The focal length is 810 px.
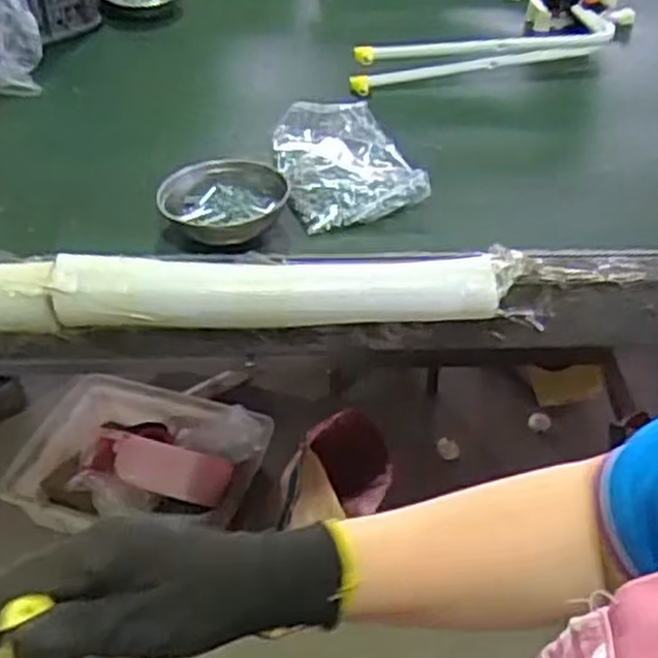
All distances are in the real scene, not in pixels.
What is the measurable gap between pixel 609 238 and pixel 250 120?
59.5cm

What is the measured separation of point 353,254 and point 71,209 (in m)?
0.37

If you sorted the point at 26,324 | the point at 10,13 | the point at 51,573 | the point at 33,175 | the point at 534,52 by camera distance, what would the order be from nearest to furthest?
the point at 51,573 < the point at 26,324 < the point at 33,175 < the point at 10,13 < the point at 534,52

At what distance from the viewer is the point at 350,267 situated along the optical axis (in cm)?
90.8

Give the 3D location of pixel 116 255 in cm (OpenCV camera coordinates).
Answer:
(-24.1, -8.3, 93.2)

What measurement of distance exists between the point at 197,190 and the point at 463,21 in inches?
33.35

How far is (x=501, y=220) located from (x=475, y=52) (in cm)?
40.6

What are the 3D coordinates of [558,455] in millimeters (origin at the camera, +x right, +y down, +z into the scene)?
(584, 321, 2019)

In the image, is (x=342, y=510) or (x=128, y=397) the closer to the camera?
(x=342, y=510)

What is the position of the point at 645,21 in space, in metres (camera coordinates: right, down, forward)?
(0.638, -0.621, 1.617)

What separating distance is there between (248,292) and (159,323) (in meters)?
0.11

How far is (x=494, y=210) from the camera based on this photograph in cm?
115.1

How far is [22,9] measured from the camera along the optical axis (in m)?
1.32

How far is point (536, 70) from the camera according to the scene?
140.4 centimetres

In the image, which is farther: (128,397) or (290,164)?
(128,397)

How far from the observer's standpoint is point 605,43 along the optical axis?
148.3 centimetres

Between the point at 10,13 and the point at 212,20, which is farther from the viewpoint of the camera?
the point at 212,20

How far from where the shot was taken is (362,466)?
154.3cm

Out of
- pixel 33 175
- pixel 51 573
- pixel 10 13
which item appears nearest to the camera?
pixel 51 573

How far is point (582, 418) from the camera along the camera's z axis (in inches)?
80.56

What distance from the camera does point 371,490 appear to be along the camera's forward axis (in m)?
1.44

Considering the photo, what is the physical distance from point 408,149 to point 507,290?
36.5cm

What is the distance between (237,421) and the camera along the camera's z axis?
176.6cm
